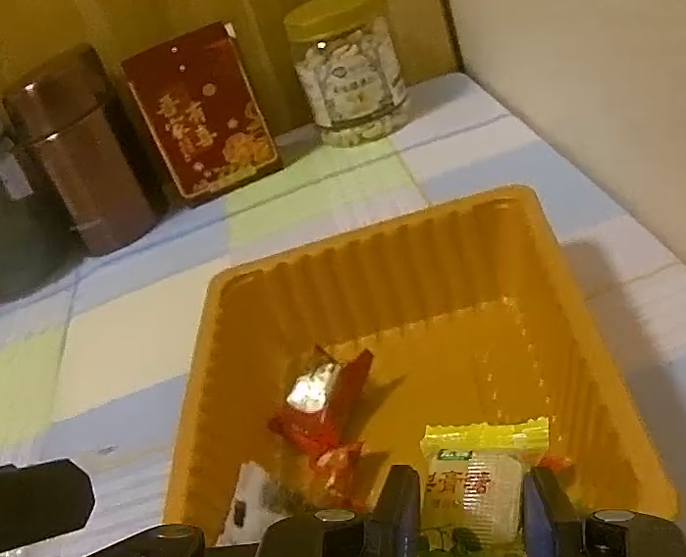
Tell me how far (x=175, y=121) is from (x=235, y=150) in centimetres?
6.7

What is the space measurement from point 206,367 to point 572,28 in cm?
33.2

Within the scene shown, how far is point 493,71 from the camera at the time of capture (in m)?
0.705

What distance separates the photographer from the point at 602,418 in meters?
0.289

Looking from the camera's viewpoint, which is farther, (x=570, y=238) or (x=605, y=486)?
(x=570, y=238)

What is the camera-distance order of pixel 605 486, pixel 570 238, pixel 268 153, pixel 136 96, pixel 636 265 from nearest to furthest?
pixel 605 486
pixel 636 265
pixel 570 238
pixel 136 96
pixel 268 153

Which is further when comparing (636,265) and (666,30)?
(636,265)

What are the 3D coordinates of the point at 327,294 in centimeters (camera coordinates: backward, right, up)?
(-46.5, -1.0, -1.0)

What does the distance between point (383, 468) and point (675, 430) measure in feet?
0.500

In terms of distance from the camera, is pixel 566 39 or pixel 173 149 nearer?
pixel 566 39

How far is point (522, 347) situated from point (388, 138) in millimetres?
345

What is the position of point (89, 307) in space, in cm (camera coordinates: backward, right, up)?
(-65.2, -23.5, -2.5)

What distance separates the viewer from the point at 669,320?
394mm

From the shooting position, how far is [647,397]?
356mm

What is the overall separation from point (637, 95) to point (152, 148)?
1.679ft

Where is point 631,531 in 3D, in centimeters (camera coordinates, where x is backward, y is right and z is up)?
(-8.4, 3.6, -3.2)

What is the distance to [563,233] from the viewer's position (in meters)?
0.496

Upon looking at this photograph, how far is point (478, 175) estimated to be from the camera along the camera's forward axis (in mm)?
600

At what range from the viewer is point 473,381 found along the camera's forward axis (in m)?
0.409

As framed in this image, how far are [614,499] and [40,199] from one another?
63.1 centimetres

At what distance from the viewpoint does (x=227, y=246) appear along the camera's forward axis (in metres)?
0.647

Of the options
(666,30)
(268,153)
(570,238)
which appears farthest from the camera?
(268,153)

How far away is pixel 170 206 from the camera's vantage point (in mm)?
758
